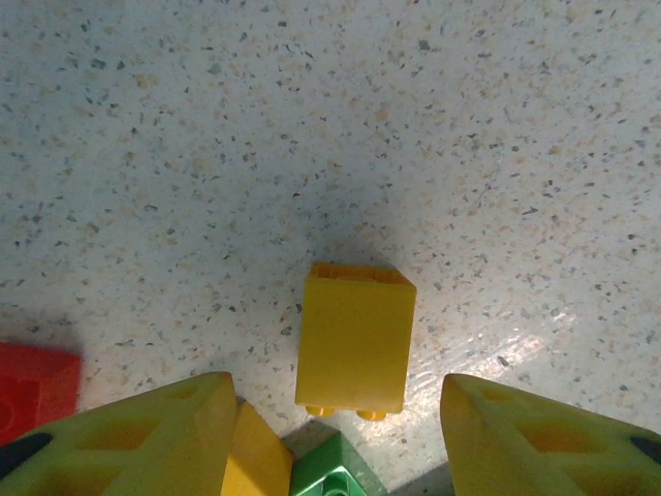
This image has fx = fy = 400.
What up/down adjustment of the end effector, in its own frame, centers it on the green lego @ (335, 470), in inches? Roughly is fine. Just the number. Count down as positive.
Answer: 2
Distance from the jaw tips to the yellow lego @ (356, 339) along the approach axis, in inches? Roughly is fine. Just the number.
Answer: 1
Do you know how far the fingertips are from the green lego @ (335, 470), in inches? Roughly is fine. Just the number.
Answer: 2
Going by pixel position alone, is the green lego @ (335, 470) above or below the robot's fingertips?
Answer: below
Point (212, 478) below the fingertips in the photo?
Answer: yes
